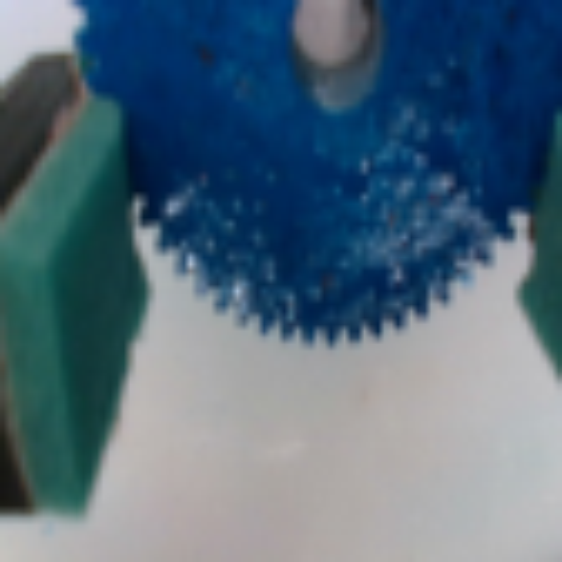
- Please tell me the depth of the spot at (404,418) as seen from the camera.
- 0.305 metres
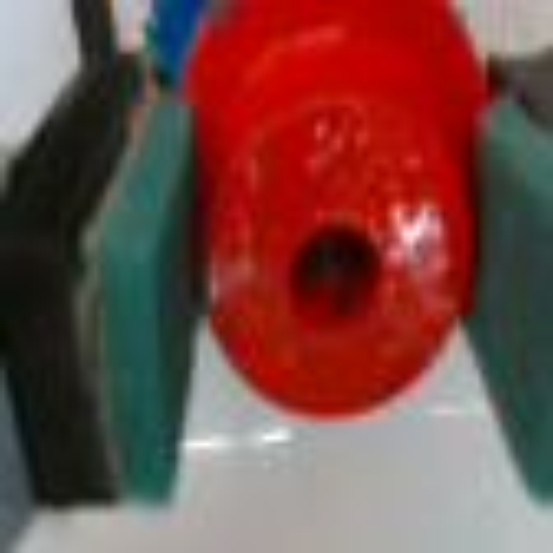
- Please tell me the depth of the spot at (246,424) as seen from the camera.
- 0.324 metres
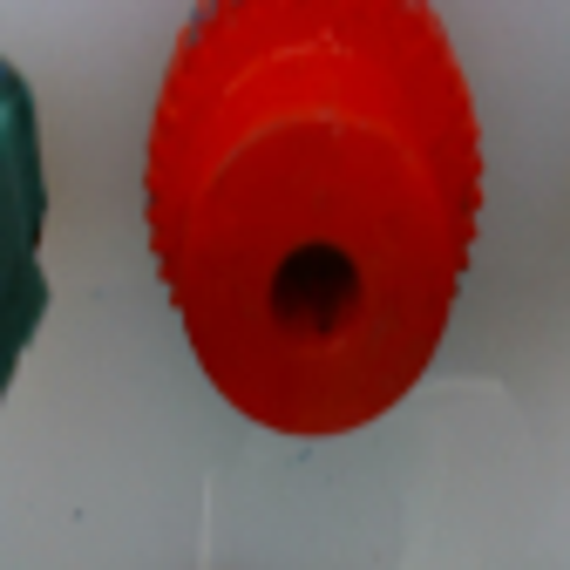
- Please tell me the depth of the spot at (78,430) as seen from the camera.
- 0.273 metres
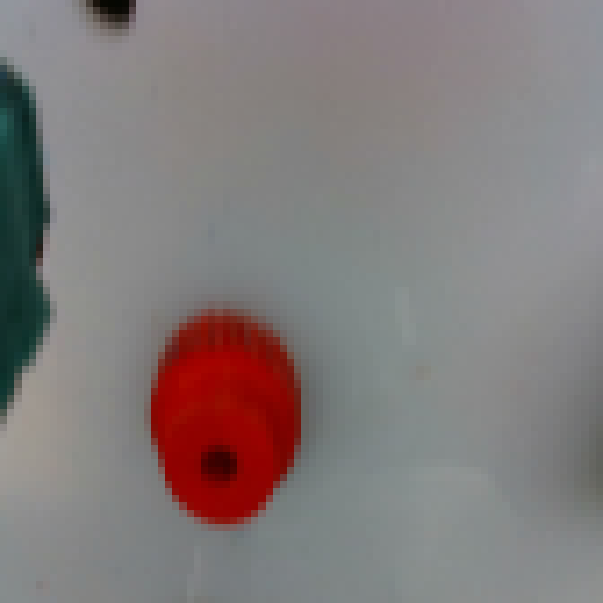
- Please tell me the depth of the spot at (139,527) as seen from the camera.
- 0.287 metres
